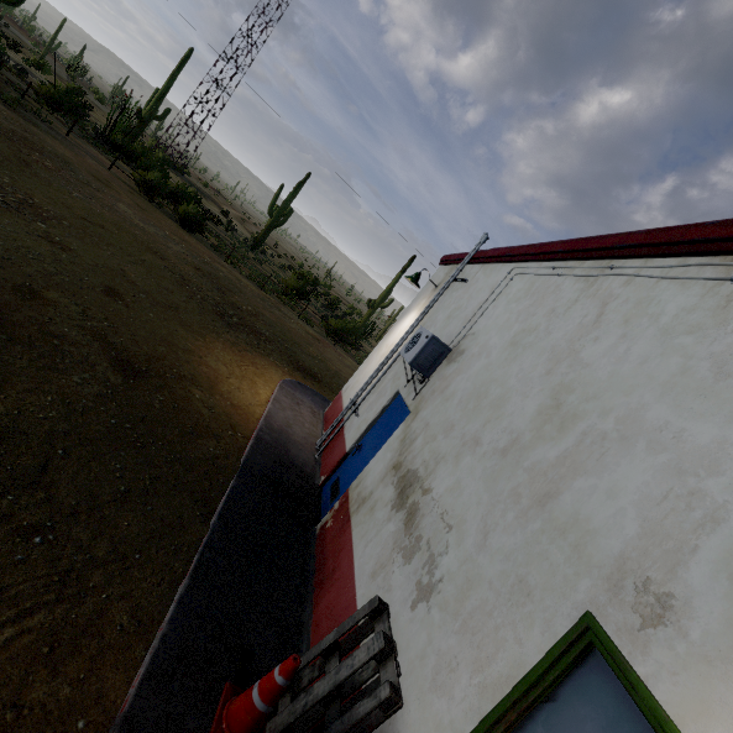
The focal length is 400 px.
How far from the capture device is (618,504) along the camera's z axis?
7.20 ft

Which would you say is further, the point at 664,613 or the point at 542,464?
the point at 542,464

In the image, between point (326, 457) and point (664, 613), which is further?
point (326, 457)

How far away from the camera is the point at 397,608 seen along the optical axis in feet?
10.6

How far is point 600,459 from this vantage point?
2.48m

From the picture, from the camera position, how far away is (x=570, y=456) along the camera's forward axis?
2.69 metres

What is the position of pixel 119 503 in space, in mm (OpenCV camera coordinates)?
(-2411, 1339, 3952)

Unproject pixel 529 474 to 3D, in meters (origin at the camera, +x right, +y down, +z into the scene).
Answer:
(1.21, 0.79, 2.91)

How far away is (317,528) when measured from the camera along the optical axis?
575 centimetres

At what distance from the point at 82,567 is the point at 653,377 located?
4.45 m

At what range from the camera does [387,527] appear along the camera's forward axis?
414 centimetres

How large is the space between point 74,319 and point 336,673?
6116mm

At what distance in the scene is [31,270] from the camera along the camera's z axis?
21.7ft

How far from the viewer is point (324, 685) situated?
118 inches

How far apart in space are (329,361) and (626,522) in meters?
14.7

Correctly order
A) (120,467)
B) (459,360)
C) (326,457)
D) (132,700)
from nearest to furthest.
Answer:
(132,700) < (120,467) < (459,360) < (326,457)

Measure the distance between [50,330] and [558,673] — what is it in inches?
263

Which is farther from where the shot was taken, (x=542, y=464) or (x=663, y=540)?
(x=542, y=464)

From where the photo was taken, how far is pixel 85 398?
4.87m

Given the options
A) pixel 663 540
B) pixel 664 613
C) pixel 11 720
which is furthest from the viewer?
pixel 11 720

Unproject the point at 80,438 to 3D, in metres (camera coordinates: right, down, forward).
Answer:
(-3.04, 0.76, 4.31)

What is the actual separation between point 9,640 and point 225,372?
6.07 m

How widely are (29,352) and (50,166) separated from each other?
1199 centimetres
